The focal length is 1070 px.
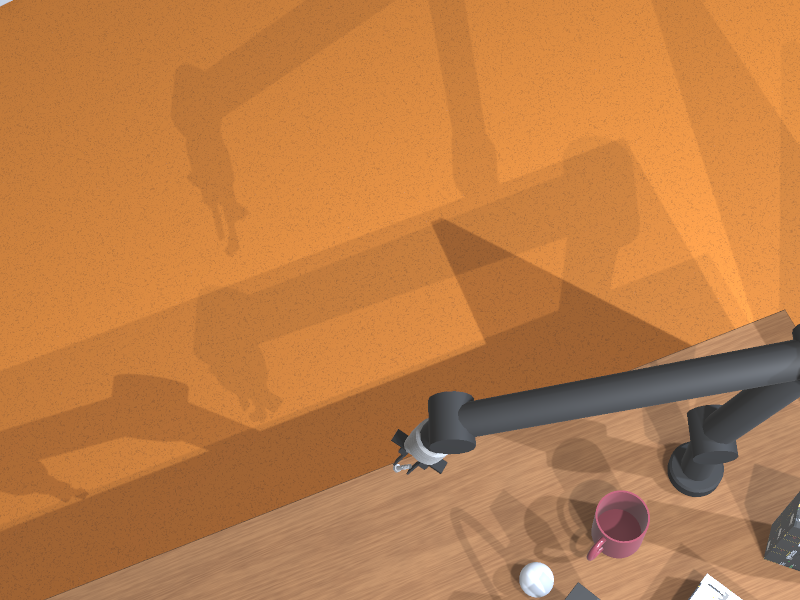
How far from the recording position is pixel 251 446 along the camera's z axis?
2.607 meters

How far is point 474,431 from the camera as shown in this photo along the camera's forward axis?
1.570m

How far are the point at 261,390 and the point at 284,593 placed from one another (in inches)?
35.15

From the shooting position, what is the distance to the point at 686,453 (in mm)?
1768

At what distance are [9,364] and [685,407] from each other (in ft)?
5.717

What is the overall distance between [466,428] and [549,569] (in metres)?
0.355

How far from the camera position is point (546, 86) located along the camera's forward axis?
299.0cm

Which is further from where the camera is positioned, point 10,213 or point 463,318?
point 10,213

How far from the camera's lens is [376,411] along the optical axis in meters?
2.615

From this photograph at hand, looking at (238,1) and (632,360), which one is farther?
(238,1)

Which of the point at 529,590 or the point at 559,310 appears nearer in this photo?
the point at 529,590

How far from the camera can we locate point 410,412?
2.605 m

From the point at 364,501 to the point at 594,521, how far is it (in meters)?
0.403

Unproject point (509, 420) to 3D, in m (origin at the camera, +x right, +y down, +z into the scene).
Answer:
(0.157, 0.173, 1.545)

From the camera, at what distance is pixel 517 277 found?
273.8 centimetres

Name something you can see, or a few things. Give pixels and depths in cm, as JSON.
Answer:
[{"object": "mug", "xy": [619, 524], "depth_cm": 182.5}]

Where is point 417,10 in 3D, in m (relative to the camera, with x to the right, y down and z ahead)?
(0.051, -0.850, 3.155)

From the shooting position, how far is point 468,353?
265.9 centimetres
